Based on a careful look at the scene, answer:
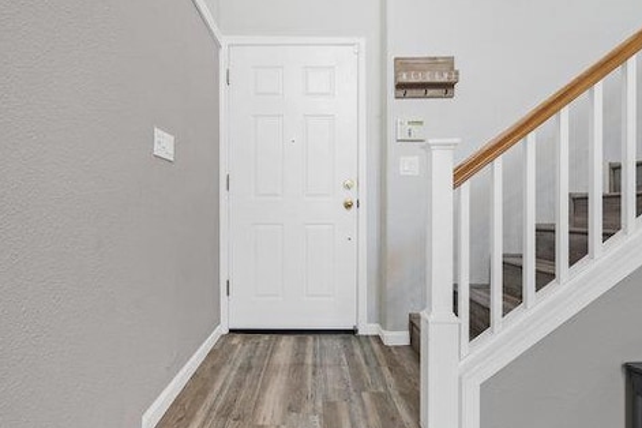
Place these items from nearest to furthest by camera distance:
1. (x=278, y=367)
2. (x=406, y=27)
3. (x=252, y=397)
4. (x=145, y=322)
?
(x=145, y=322), (x=252, y=397), (x=278, y=367), (x=406, y=27)

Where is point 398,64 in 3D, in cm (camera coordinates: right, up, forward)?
(50, 97, 256)

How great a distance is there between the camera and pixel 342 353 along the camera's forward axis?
7.58ft

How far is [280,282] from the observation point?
273 cm

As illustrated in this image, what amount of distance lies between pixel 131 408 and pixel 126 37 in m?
1.26

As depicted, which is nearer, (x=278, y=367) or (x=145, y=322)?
(x=145, y=322)

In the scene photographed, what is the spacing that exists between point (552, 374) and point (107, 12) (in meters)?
1.96

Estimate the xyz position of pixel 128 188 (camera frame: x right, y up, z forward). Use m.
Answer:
(-0.66, 0.09, 1.30)

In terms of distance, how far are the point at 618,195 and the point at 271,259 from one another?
2019 millimetres

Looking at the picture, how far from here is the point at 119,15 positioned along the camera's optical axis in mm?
1243

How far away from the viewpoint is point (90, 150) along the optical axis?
1067mm

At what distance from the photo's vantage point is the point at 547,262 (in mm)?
2097

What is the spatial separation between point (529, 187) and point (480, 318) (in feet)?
2.80

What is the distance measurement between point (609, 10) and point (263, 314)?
123 inches

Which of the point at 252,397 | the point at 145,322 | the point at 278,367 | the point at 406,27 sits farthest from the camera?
the point at 406,27

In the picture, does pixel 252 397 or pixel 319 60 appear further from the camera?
pixel 319 60

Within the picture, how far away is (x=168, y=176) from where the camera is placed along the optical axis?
1.70 meters

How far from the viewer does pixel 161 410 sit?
1.51 m

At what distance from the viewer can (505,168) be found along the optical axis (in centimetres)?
266

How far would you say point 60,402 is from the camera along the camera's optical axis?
91 centimetres

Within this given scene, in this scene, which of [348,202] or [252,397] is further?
[348,202]

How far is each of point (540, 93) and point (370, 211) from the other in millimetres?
1367

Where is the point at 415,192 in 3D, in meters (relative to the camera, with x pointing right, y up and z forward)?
(0.62, 0.14, 2.59)
